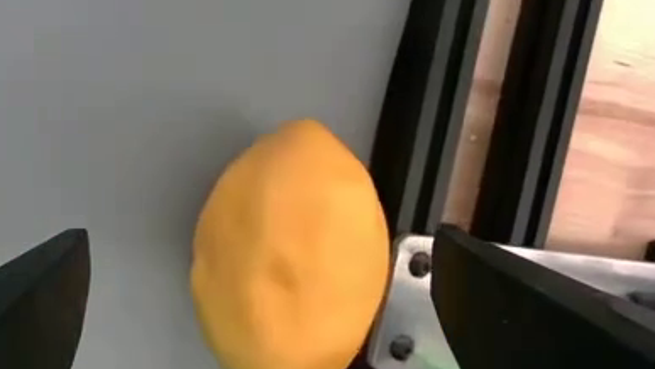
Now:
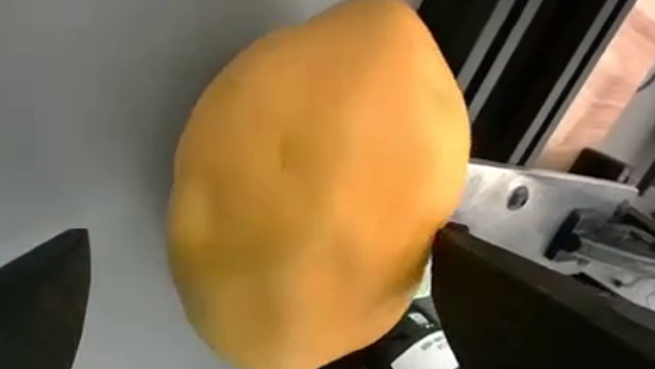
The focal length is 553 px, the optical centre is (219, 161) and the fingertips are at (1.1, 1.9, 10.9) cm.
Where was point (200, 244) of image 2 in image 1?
[202, 288]
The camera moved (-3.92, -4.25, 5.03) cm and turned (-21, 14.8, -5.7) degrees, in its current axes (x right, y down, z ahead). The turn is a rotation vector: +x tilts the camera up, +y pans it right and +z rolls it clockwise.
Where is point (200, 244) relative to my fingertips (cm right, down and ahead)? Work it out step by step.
Match in image 1: (202, 288)
Lens distortion: small
Without the rotation = (202, 288) rotated by (21, -14.8, 5.7) degrees = (52, 73)
Disparity in y = 73 - 244 = -171 px
Pixels from centre = 73 - 161 = -88 px
Depth = (focal length × move down - pixels from centre × move ahead) / disparity = (553 × (-4.25) - (-88) × 5.03) / (-171) = (-2350.25 - (-442.64)) / (-171) = -1907.61 / (-171) = 11.2 cm
Right of the camera = (x - centre x) × depth / focal length = (200 - 219) × 11.2 / 553 = -0.4 cm
Down from the camera = (y - centre y) × depth / focal length = (244 - 161) × 11.2 / 553 = 1.7 cm
From the fingertips = (right, down, depth) - fingertips = (-0.4, 1.7, 11.2) - (1.1, 1.9, 10.9) = (-1.5, -0.2, 0.3) cm
If I closed now, would that point be between the fingertips? yes
